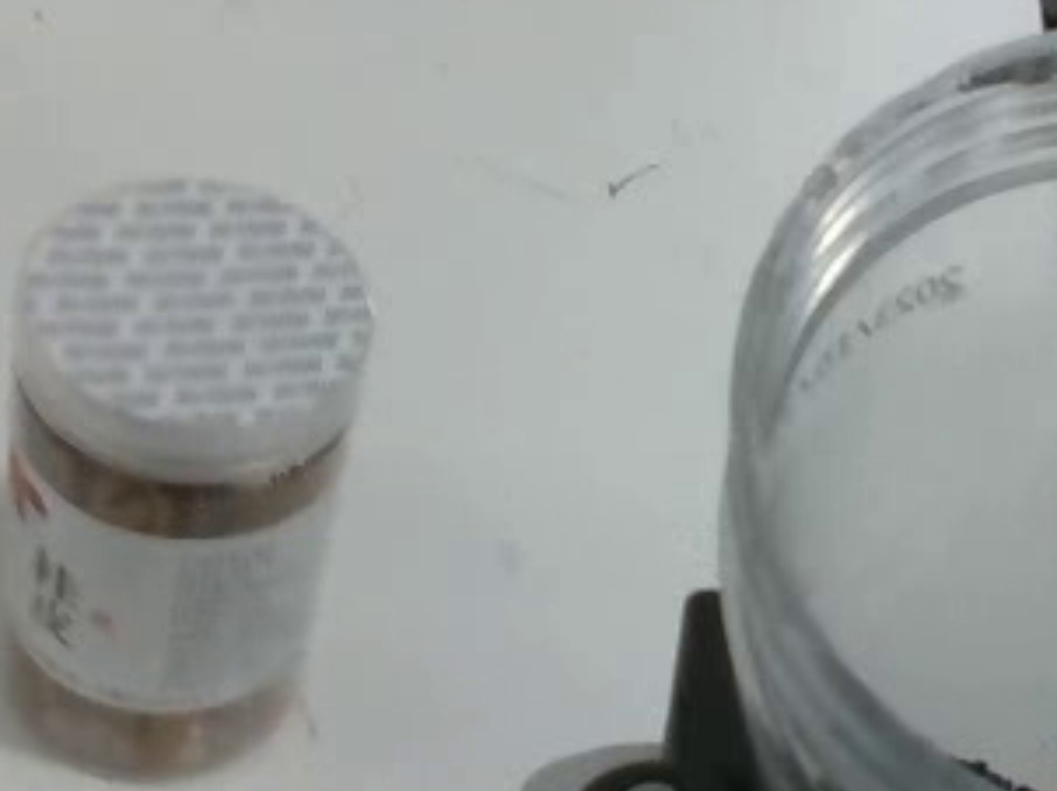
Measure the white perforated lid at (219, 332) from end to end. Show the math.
Real size ≈ 6.2 cm
Endpoints: (15, 332), (369, 332)
Size in pixels = 369 − 15 = 354 px
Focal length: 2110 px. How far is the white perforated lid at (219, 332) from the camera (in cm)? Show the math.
Depth = focal length × real size ÷ size in pixels = 2110 × 6.2 ÷ 354 = 37.0 cm
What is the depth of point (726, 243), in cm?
61.9
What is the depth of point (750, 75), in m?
0.674
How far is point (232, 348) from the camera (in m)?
0.385
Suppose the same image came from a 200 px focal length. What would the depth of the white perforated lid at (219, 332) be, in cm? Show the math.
Depth = focal length × real size ÷ size in pixels = 200 × 6.2 ÷ 354 = 3.5 cm
